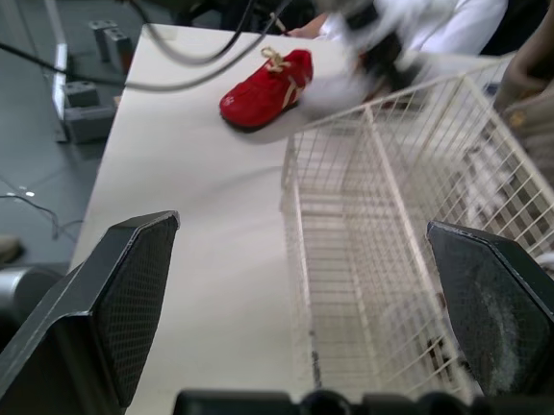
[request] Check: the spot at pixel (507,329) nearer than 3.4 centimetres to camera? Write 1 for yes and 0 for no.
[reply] 0
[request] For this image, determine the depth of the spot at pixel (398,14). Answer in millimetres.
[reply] 415 millimetres
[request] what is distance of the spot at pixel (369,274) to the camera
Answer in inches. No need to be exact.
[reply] 15 inches
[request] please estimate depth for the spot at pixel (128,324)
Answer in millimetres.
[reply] 69 millimetres
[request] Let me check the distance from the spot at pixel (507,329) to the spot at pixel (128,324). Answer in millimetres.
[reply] 71 millimetres
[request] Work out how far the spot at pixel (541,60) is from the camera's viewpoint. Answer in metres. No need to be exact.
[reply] 0.24 metres
